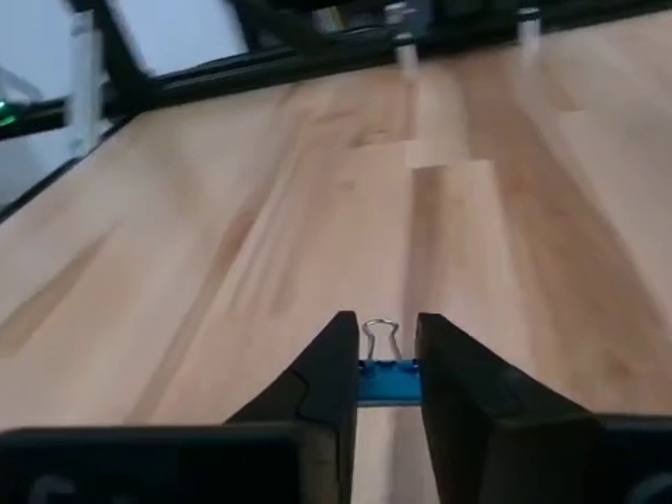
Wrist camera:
the blue binder clip near (380, 378) vs the spot at pixel (17, 398), which is further away
Answer: spot at pixel (17, 398)
Which is the more faraway one, the spot at pixel (238, 269) or the spot at pixel (437, 268)?
Answer: spot at pixel (238, 269)
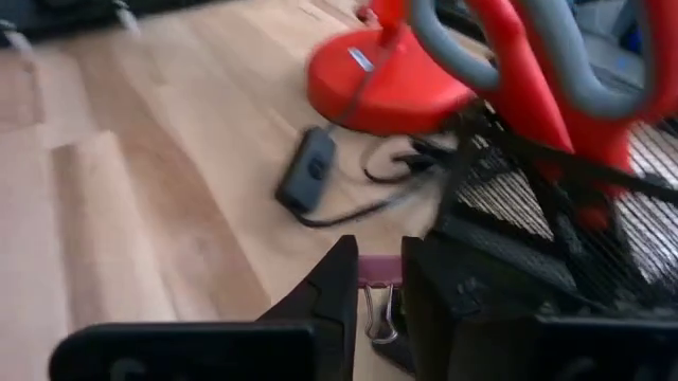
the small pink clip near (378, 277) vs the spot at pixel (93, 56), which is further away
Answer: spot at pixel (93, 56)
Which is the more faraway one, the spot at pixel (160, 91) or the spot at pixel (159, 283)?
Answer: spot at pixel (160, 91)
